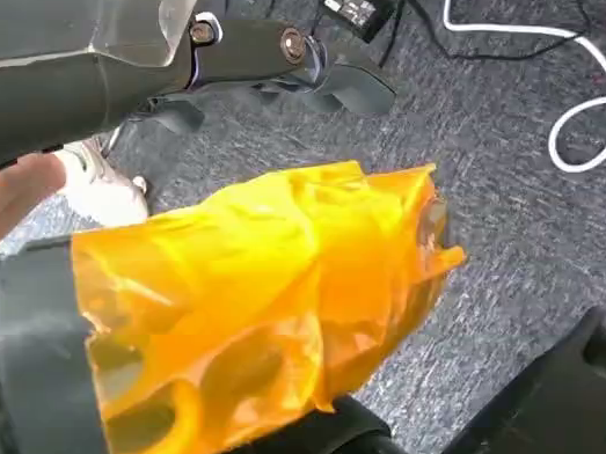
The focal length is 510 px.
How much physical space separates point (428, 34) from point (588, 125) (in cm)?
29.4

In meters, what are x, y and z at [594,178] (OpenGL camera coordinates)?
(0.379, 0.063, -0.690)

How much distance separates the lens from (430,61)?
0.842 m

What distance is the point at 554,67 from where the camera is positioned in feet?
2.431

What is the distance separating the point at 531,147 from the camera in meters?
0.738

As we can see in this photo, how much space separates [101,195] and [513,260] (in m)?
0.783

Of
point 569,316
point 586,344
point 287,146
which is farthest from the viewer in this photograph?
point 287,146

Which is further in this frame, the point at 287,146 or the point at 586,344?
the point at 287,146

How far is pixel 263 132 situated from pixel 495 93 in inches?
16.72

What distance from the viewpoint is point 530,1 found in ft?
2.556

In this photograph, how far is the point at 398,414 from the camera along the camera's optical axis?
757mm

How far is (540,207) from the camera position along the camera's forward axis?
2.355ft

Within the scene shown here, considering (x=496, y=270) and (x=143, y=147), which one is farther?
(x=143, y=147)

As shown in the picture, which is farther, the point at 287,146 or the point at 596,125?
the point at 287,146

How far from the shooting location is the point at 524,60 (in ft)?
2.514

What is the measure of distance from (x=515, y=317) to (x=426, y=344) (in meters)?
0.126

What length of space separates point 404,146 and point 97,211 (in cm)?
65.1

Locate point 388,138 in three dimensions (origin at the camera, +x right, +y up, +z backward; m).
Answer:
(0.141, 0.148, -0.856)

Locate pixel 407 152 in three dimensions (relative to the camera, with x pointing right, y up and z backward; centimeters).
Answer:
(16.7, 12.1, -83.5)

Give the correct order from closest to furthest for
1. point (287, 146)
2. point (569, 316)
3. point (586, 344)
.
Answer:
1. point (586, 344)
2. point (569, 316)
3. point (287, 146)

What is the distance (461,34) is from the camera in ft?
2.702

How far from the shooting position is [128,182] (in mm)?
1064

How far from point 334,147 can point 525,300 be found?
0.397 metres
